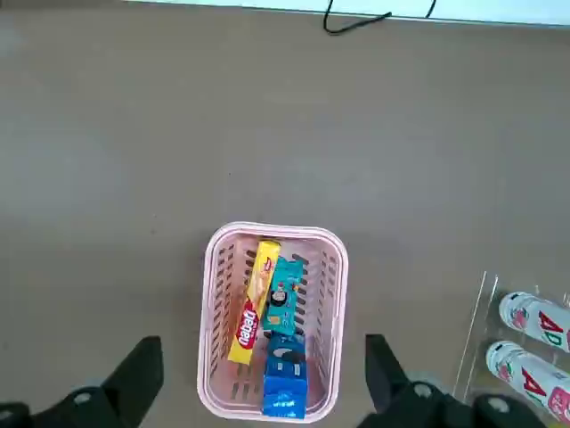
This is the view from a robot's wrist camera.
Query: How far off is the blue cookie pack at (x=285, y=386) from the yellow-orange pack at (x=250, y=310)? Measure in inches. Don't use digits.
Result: Five inches.
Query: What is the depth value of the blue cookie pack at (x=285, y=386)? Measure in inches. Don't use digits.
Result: Eighteen inches.
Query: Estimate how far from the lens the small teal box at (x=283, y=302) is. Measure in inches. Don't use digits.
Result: Twenty-three inches.
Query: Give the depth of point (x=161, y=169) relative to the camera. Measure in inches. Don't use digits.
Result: Twenty-five inches.
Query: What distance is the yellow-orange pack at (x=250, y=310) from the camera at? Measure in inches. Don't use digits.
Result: Twenty-one inches.
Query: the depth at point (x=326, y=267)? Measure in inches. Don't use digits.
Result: Twenty-two inches.
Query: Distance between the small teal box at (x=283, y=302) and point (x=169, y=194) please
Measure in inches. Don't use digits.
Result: Eleven inches.
